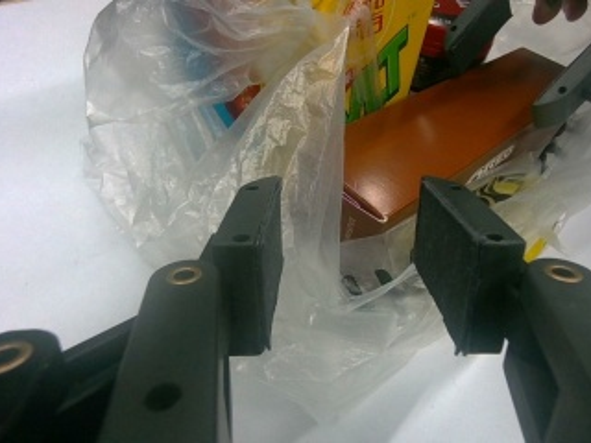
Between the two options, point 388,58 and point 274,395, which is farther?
point 388,58

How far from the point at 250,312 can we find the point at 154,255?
0.371ft

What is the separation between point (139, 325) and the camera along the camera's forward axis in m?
0.064

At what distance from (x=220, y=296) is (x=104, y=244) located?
142 mm

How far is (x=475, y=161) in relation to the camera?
0.529 feet

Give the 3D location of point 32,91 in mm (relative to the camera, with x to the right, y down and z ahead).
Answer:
(-172, -86, 273)

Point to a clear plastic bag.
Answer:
(191,119)

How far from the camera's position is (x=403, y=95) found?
0.198m

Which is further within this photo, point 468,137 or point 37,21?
point 37,21

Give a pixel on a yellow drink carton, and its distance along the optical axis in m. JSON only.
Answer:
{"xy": [381, 56], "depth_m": 0.170}

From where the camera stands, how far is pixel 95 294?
0.175 meters

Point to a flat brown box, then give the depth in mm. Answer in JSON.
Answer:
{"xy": [449, 130], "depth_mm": 172}

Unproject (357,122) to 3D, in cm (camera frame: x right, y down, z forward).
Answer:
(2.7, -4.3, 17.3)

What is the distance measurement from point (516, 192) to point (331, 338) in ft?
0.381

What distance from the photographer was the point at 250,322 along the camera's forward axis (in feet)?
0.271

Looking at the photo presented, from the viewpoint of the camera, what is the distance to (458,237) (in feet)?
0.269

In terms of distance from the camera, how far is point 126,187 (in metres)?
0.202

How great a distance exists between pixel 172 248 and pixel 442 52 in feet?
0.553

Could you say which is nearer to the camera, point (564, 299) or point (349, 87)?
point (564, 299)

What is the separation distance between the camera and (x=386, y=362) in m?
0.158
